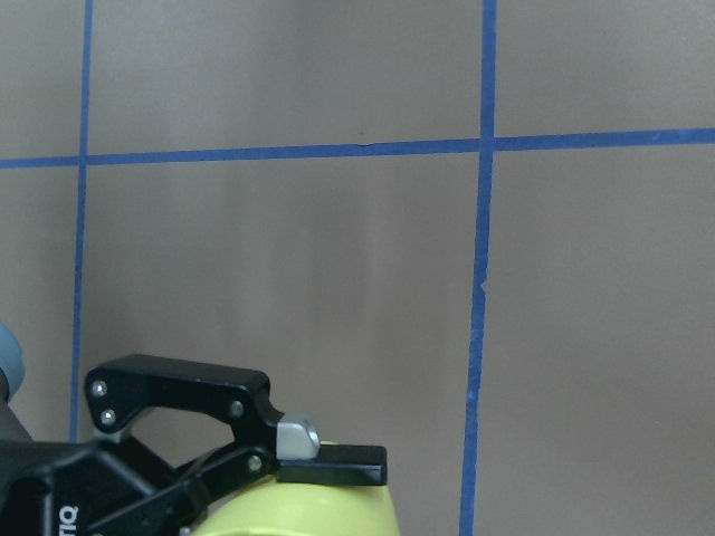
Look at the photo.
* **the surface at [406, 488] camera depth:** 400 millimetres
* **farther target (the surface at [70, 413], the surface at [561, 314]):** the surface at [70, 413]
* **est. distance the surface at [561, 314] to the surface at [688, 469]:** 125 millimetres
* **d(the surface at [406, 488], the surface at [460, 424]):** 69 millimetres
